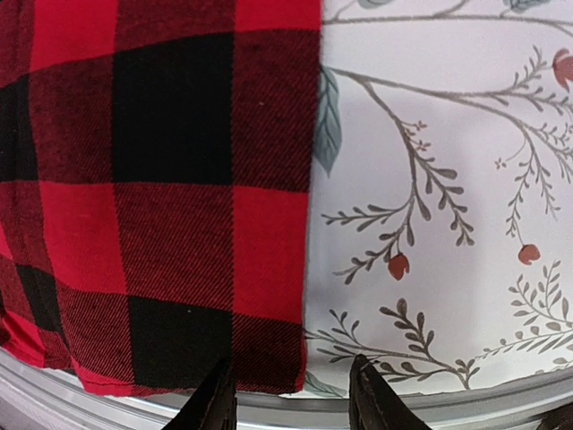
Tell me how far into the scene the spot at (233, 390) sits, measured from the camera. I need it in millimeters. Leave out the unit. 90
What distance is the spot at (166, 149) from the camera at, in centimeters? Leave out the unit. 7.8
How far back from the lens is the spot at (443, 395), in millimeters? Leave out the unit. 94
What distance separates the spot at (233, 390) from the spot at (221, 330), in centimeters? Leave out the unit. 2.2
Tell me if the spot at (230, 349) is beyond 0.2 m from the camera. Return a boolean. False
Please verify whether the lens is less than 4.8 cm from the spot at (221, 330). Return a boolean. False
